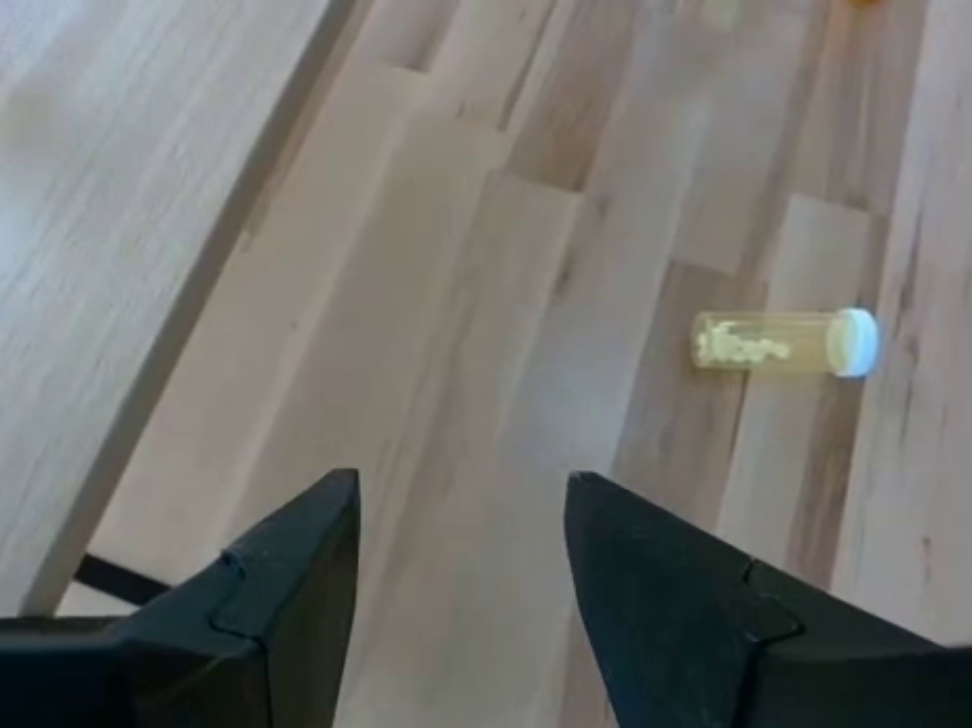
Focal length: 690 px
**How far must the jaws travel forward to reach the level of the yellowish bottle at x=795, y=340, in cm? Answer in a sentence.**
Moving straight along its axis, the tool tip reaches the level of the yellowish bottle at x=795, y=340 after 17.4 cm.

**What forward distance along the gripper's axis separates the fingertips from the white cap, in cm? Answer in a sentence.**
The fingertips would draw even with the white cap after a forward move of 15.8 cm.

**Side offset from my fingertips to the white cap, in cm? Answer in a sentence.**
The off-center distance of the white cap from the gripper centerline is 16.1 cm right.

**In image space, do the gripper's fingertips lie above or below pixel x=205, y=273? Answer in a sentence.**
In the camera image, the gripper's fingertips are below pixel x=205, y=273.

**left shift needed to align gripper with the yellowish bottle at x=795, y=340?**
No

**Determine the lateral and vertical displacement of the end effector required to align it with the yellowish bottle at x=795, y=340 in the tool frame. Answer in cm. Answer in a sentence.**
The alignment correction needed for the yellowish bottle at x=795, y=340 in gripper coordinates is 14.7 cm right and 2.3 cm down.

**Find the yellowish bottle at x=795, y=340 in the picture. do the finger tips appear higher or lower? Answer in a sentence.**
In the picture, the finger tips appear lower than the yellowish bottle at x=795, y=340.

